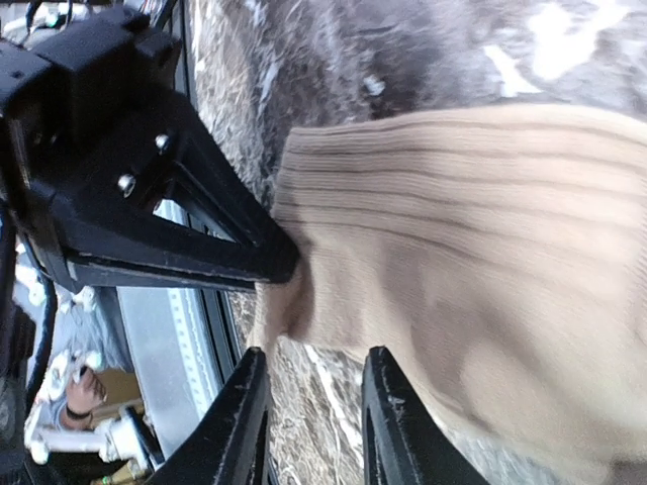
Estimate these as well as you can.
Tell the distance of the fingers tips to the fabric at column 470, row 239. (in inches)
=> 2.0 inches
